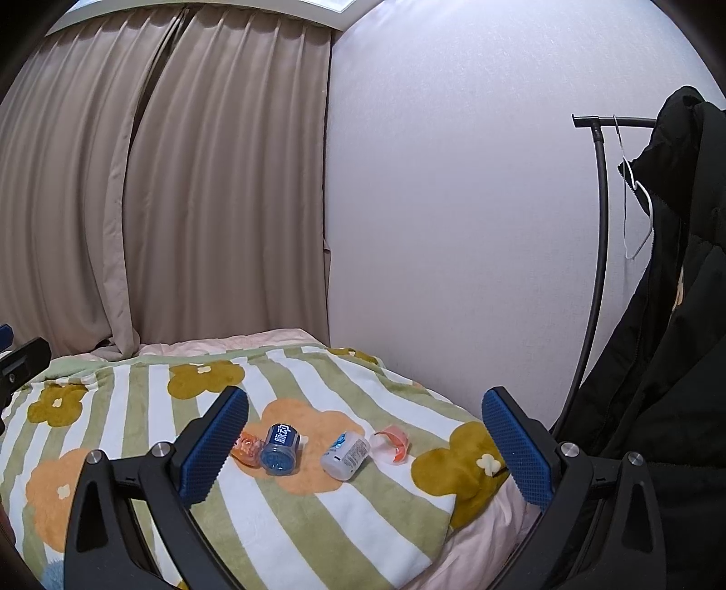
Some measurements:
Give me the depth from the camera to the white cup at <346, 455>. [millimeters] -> 396 mm.
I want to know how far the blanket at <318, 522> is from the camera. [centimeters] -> 30.7 cm.
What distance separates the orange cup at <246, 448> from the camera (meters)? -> 0.406 m.
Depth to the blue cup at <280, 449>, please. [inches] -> 15.6 in.
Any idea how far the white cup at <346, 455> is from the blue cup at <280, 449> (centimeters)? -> 10.7 cm.
